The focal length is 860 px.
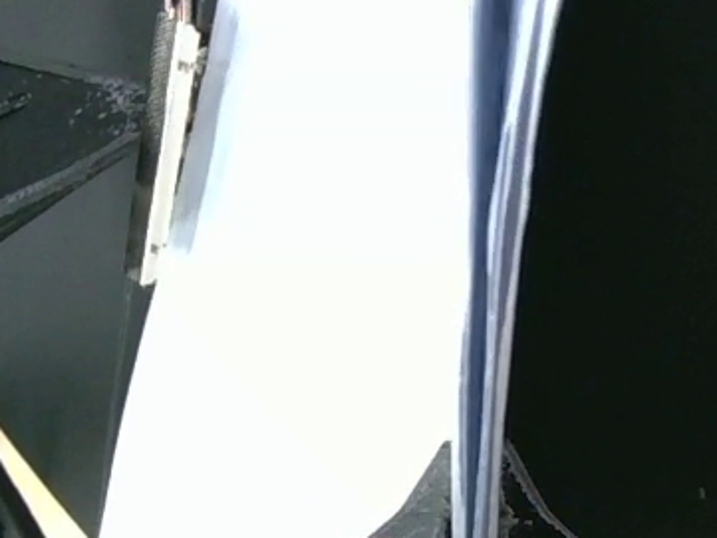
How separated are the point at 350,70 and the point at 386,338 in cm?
6.3

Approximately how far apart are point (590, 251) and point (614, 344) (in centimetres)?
1.8

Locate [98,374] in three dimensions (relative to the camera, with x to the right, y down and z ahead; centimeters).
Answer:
(-9.2, 3.9, 32.6)

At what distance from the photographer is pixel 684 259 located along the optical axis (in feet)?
0.477

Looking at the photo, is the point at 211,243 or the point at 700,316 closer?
the point at 700,316

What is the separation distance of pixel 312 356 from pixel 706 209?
0.117m

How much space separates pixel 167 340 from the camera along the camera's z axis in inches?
11.19

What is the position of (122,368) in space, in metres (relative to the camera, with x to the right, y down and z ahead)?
(-0.079, 0.035, 0.310)

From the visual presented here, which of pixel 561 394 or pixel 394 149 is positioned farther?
pixel 394 149

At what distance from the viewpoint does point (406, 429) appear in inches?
8.02

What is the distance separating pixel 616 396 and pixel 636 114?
0.173 feet

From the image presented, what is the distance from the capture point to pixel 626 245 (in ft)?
0.505

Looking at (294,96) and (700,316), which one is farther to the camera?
(294,96)

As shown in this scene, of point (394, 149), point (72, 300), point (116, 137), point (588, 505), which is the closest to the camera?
point (588, 505)

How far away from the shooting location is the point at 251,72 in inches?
9.29

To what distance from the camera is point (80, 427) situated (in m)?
0.343

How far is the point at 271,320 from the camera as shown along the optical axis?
24.1 cm

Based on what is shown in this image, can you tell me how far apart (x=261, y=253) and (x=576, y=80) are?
109mm

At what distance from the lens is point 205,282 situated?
26.4 centimetres

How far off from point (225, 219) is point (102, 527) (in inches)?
5.99

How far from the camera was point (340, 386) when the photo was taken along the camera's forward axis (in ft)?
0.724

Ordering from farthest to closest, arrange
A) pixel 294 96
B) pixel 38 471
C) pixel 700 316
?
pixel 38 471, pixel 294 96, pixel 700 316

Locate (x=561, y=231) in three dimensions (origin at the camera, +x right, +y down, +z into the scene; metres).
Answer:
(0.040, -0.007, 0.165)
